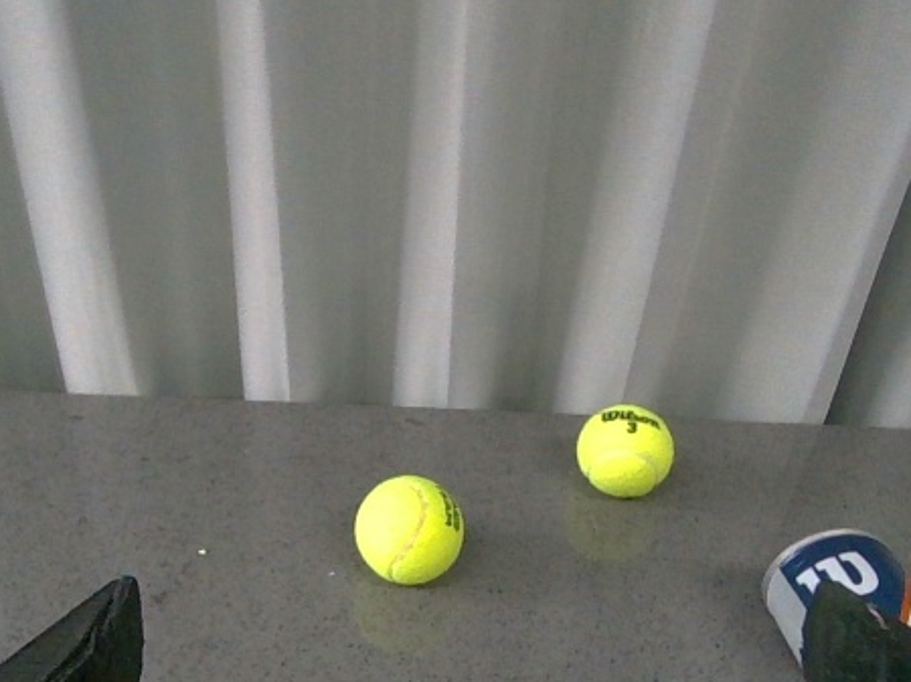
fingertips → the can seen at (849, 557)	35.6 cm
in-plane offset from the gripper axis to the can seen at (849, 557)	21.2 cm right, then 17.1 cm down
